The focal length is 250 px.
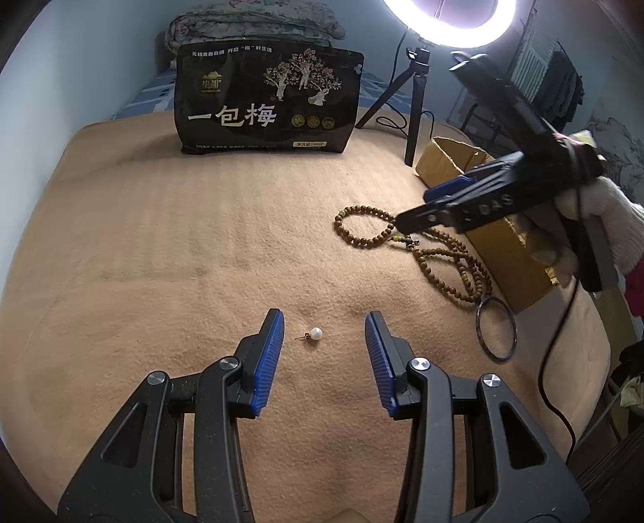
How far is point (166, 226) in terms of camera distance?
19.8 cm

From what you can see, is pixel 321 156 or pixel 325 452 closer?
pixel 325 452

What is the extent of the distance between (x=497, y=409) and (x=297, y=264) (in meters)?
0.176

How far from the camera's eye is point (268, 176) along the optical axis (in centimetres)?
27.0

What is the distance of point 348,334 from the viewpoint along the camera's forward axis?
17.6 centimetres

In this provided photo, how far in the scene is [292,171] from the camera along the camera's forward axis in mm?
286

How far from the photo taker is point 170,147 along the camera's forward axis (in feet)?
0.908

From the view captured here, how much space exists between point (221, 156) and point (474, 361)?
36.0cm

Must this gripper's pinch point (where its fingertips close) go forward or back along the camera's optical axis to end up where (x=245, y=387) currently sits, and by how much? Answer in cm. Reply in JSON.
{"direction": "back", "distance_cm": 6.2}

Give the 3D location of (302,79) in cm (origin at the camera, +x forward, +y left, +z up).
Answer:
(25.0, 2.5, 21.5)

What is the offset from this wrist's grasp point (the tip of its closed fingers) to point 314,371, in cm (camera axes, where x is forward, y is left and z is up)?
(2.3, 0.6, -4.4)

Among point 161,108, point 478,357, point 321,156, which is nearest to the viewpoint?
point 478,357

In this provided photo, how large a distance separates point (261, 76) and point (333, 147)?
5.64 inches

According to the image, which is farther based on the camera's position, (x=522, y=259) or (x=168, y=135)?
(x=168, y=135)

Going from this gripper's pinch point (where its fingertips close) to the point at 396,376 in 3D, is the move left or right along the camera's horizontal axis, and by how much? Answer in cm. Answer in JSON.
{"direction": "right", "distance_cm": 2.4}

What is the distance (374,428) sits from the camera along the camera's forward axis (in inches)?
5.31

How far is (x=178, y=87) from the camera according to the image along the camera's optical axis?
0.208 m

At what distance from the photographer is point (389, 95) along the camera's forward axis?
360mm

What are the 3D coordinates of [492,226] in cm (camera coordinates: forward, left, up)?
(23.2, -19.1, 3.1)

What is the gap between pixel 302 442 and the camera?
12.2 cm

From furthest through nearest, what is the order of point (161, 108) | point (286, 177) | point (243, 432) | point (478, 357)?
1. point (161, 108)
2. point (286, 177)
3. point (478, 357)
4. point (243, 432)

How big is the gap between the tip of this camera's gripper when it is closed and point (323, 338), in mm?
47

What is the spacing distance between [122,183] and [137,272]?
5.68 inches

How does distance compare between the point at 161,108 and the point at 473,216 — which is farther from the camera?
the point at 161,108

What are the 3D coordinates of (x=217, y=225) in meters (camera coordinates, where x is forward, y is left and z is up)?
(0.212, 0.096, 0.026)

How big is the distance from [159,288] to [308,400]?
5.42 inches
